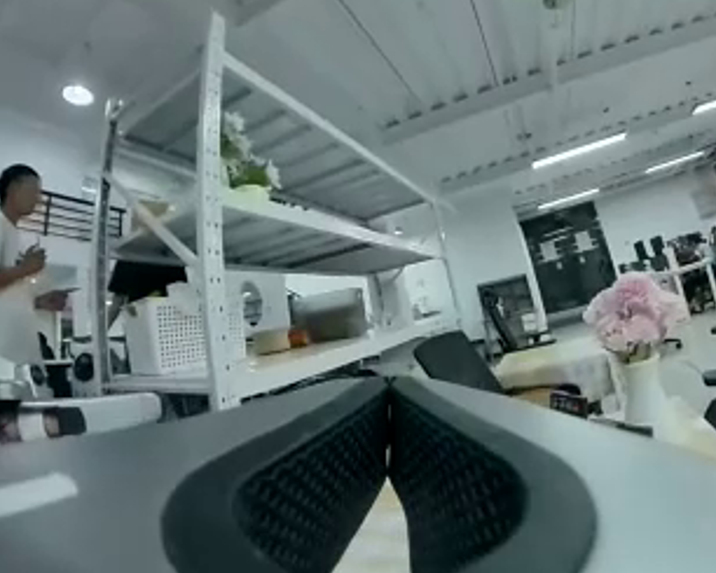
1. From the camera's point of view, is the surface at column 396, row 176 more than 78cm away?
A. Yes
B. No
A
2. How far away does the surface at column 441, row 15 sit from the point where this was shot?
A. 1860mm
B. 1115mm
A
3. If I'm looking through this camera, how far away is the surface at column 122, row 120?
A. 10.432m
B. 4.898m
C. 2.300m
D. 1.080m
D
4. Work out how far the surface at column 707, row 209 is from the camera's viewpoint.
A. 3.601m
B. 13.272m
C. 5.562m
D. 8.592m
A
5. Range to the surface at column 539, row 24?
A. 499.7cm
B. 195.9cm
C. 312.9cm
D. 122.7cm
B
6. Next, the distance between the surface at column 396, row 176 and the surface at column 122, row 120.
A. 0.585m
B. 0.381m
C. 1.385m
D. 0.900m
C
